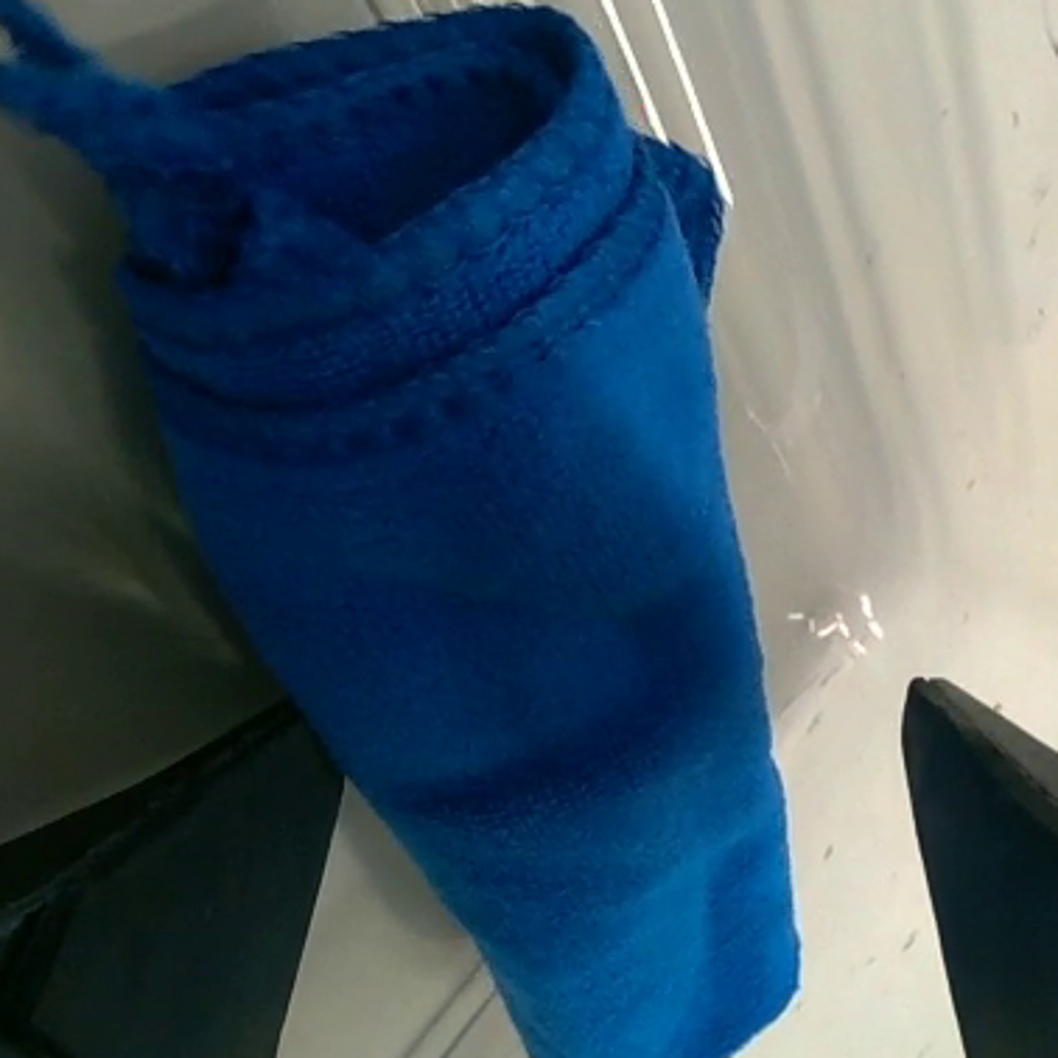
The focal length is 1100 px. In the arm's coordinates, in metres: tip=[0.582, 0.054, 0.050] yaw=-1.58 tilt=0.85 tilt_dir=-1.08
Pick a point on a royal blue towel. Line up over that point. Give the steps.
Royal blue towel: at (418, 275)
Spot straight below the gripper: (626, 695)
Gap right in the picture ≈ -0.033 m
Gap up in the picture ≈ 0.065 m
Picture right, in the arm's axes = (cos(yaw), sin(yaw)) = (cos(-1.58), sin(-1.58)) = (-0.009, -1.000)
Picture up, in the arm's axes = (-sin(yaw), cos(yaw)) = (1.000, -0.009)
Move = gap right * picture right + gap up * picture up = -0.033 * (-0.009, -1.000) + 0.065 * (1.000, -0.009) = (0.065, 0.032) m
Target = tip + move = (0.582, 0.054) + (0.065, 0.032) = (0.647, 0.086) m
Length of the move = sqrt(0.065^2 + 0.032^2) = 0.072 m
Already lined up (within 0.02 m)? 0.072 >= 0.02, so no
